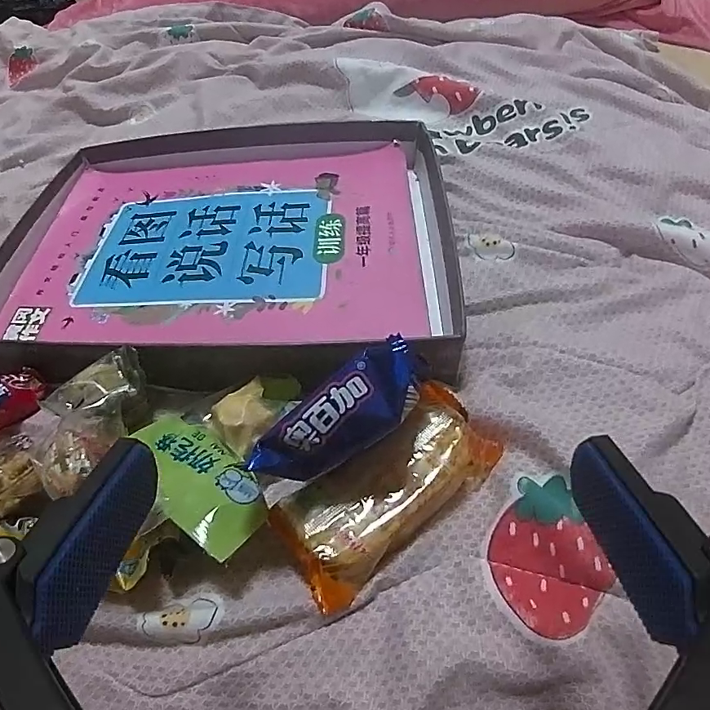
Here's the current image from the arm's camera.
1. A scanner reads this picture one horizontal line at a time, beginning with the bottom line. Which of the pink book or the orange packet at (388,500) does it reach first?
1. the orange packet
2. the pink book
1.
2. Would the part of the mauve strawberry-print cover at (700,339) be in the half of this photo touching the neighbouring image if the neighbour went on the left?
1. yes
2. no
2.
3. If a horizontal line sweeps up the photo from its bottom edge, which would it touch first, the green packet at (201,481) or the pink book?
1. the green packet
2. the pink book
1.
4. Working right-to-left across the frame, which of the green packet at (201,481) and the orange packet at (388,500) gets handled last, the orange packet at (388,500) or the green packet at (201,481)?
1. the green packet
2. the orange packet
1.
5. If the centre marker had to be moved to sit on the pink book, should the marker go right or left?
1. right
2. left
2.
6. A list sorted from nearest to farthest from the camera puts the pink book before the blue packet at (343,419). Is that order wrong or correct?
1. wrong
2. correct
1.
